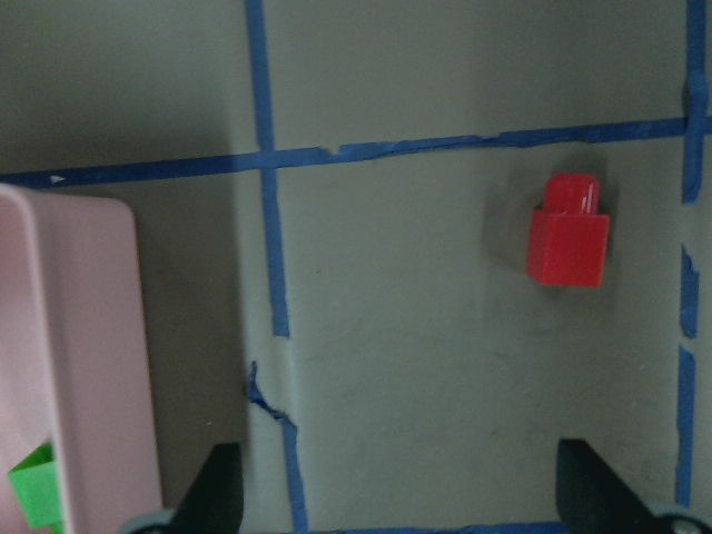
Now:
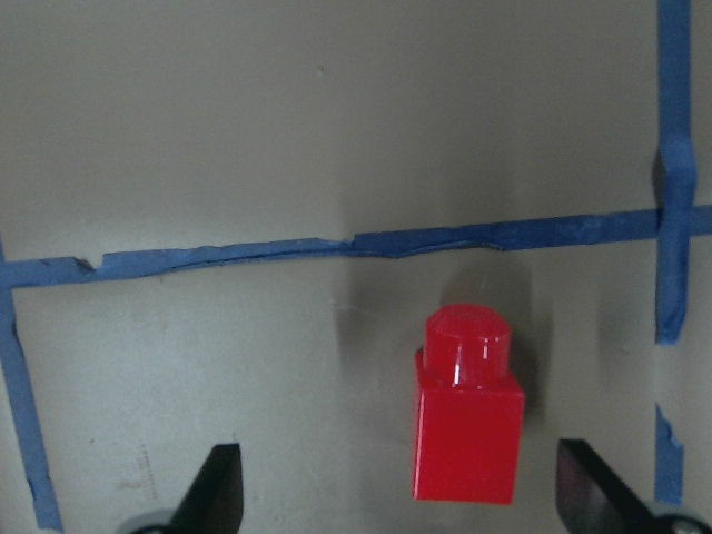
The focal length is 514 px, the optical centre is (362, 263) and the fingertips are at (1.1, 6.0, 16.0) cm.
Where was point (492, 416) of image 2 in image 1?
[590, 231]
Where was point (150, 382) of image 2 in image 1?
[360, 230]
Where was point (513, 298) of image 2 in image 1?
[595, 174]
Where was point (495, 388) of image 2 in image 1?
[591, 213]
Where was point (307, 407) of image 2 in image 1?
[461, 246]
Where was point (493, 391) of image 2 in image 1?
[590, 214]
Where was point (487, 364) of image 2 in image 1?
[586, 201]
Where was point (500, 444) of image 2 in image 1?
[594, 248]
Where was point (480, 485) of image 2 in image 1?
[579, 274]
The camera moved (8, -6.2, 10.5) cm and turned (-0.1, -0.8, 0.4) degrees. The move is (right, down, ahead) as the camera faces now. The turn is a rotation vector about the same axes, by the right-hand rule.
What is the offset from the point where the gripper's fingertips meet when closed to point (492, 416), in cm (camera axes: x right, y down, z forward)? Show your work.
Same point in image 1: (590, 231)
Lens distortion: small
Corrected for the turn = (590, 231) rotated by (0.1, 0.8, -0.4) degrees = (598, 228)
Shift in y = 228 - 416 = -188 px
Pixels from centre = 228 - 263 = -35 px
Depth = (focal length * move down - pixels from centre * move ahead) / shift = (514 * (-6.2) - (-35) * 10.5) / (-188) = (-3186.8 - (-367.5)) / (-188) = -2819.3 / (-188) = 15.0 cm
Right of the camera = (x - centre x) * depth / focal length = (492 - 362) * 15.0 / 514 = 3.8 cm
Down from the camera = (y - centre y) * depth / focal length = (416 - 263) * 15.0 / 514 = 4.5 cm
Offset = (right, down, depth) - fingertips = (3.8, 4.5, 15.0) - (1.1, 6.0, 16.0) = (2.7, -1.5, -1.0) cm
Between the fingers? maybe
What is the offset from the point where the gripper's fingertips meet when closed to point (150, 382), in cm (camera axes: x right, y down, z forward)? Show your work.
Same point in image 1: (360, 230)
Lens distortion: small
Corrected for the turn = (360, 230) rotated by (0.1, 0.8, -0.4) degrees = (367, 229)
Shift in x = 367 - 150 = 217 px
Pixels from centre = 367 - 362 = 5 px
Depth = (focal length * move right - pixels from centre * move ahead) / shift = (514 * 8 - 5 * 10.5) / 217 = (4112 - 52.5) / 217 = 4059.5 / 217 = 18.7 cm
Right of the camera = (x - centre x) * depth / focal length = (150 - 362) * 18.7 / 514 = -7.7 cm
Down from the camera = (y - centre y) * depth / focal length = (382 - 263) * 18.7 / 514 = 4.3 cm
Offset = (right, down, depth) - fingertips = (-7.7, 4.3, 18.7) - (1.1, 6.0, 16.0) = (-8.8, -1.7, 2.7) cm
Between the fingers? no
